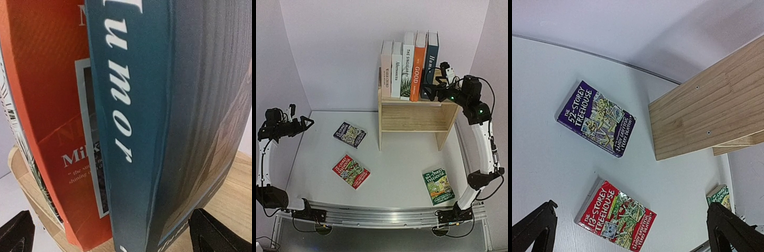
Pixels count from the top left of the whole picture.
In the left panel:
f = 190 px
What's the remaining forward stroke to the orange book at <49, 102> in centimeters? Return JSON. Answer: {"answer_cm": 2.1}
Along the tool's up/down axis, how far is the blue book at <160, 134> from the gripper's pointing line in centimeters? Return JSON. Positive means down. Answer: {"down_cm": -6.0}
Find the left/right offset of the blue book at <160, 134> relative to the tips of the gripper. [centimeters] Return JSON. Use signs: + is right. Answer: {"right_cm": 1.6}
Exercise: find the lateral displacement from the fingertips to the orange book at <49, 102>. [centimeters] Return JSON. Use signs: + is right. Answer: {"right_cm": -2.9}
